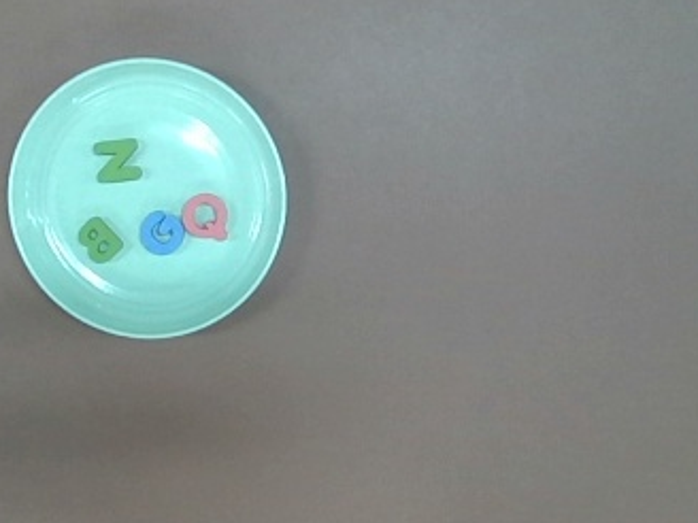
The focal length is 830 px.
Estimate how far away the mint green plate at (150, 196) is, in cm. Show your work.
Physical span ≈ 19.7 cm
Edges: (9, 198), (286, 198)
Apparent span = 286 - 9 = 277 px
Depth = focal length * physical span / apparent span = 830 * 19.7 / 277 = 59.0 cm
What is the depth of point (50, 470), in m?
0.647
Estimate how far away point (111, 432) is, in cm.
64.1
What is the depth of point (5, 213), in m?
0.613
